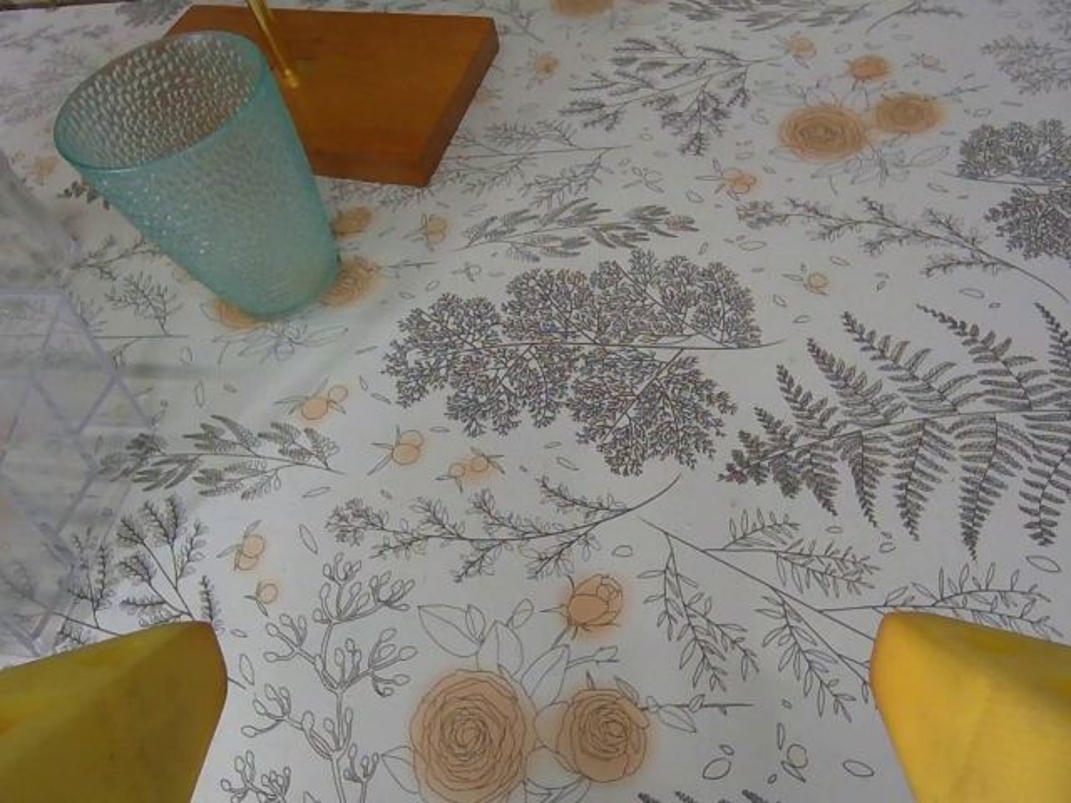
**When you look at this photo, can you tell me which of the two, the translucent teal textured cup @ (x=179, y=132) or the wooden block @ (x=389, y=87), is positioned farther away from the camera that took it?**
The wooden block.

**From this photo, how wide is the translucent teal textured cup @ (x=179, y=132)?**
6.9cm.

